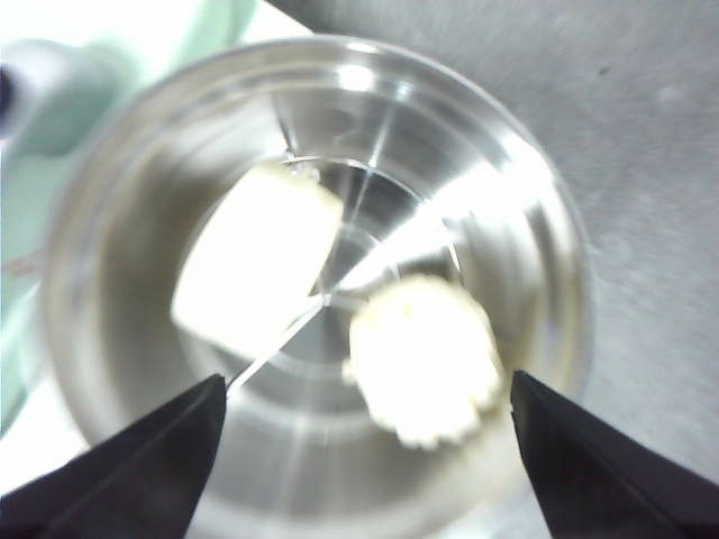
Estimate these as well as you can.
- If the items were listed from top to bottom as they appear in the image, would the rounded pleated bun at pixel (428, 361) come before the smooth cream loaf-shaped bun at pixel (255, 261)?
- no
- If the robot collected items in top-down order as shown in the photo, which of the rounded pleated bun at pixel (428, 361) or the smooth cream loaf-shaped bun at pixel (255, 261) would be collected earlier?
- the smooth cream loaf-shaped bun
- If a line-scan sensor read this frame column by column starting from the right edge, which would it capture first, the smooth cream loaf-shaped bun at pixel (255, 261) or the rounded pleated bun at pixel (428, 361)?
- the rounded pleated bun
